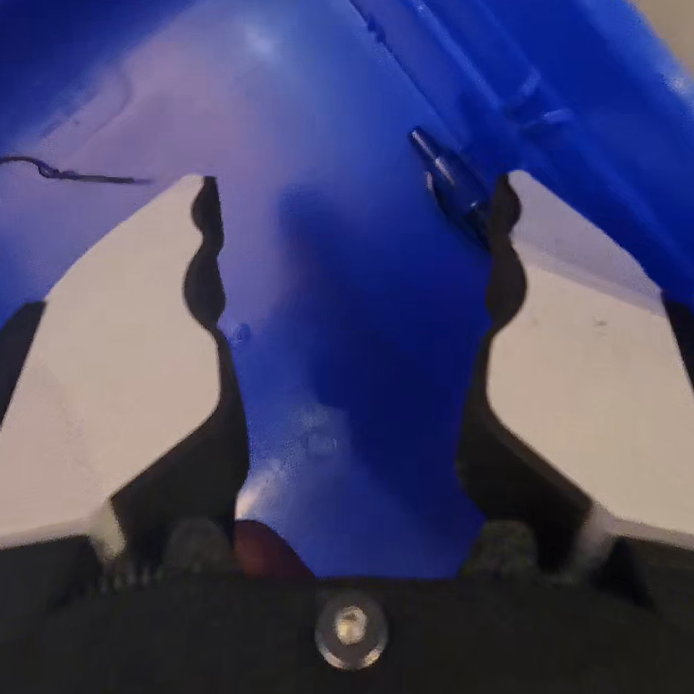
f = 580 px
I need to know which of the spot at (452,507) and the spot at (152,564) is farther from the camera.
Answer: The spot at (452,507)
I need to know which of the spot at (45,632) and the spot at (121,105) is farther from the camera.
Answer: The spot at (121,105)
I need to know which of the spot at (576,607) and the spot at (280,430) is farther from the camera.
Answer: The spot at (280,430)
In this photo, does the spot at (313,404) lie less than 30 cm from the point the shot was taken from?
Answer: Yes
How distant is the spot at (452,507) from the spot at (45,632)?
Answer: Roughly 15.3 cm
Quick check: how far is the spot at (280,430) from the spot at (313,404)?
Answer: Roughly 1.4 cm
